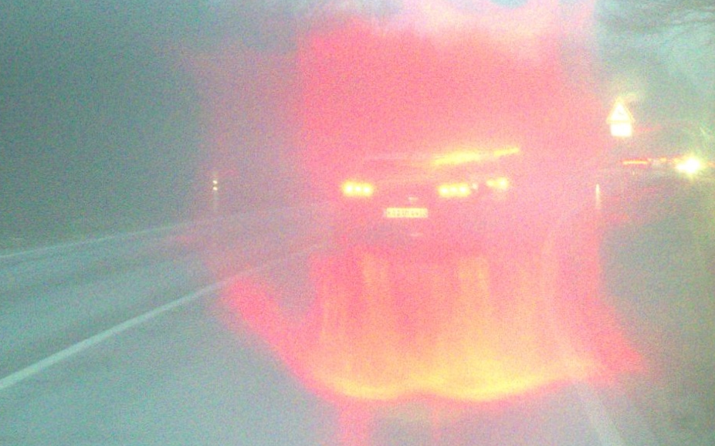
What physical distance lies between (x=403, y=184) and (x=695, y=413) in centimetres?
1343

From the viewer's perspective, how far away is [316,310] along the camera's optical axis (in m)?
29.9

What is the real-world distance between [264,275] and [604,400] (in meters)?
13.6

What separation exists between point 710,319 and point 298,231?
15488mm

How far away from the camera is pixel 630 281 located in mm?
14535

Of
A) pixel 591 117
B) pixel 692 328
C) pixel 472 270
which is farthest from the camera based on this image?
pixel 591 117

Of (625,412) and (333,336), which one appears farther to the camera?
(333,336)

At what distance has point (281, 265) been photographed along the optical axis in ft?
97.9

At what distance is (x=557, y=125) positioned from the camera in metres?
78.3

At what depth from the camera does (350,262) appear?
1175 inches

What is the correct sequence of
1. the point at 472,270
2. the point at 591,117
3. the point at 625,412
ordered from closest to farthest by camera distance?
the point at 625,412 → the point at 472,270 → the point at 591,117

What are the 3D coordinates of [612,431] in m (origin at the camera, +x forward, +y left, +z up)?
(14.45, -1.39, -1.13)

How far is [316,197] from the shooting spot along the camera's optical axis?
29928 millimetres

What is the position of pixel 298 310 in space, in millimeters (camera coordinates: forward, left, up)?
(29867, 663, -981)

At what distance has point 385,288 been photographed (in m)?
29.9

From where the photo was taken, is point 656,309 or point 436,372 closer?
point 656,309

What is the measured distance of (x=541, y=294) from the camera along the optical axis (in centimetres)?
2969

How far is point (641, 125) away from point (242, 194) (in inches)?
679

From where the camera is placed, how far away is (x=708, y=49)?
255 feet

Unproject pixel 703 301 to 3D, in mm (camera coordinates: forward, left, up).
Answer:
(14537, -1905, -428)

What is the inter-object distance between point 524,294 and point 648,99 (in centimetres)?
4883

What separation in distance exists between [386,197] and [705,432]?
50.2ft

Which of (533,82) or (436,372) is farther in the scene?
(533,82)
